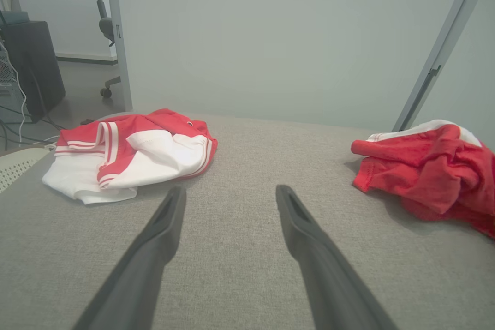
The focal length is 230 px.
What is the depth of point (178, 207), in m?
0.09
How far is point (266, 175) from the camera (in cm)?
31.4
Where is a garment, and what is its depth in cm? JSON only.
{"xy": [437, 170], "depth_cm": 23.6}
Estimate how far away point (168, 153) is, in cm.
27.0
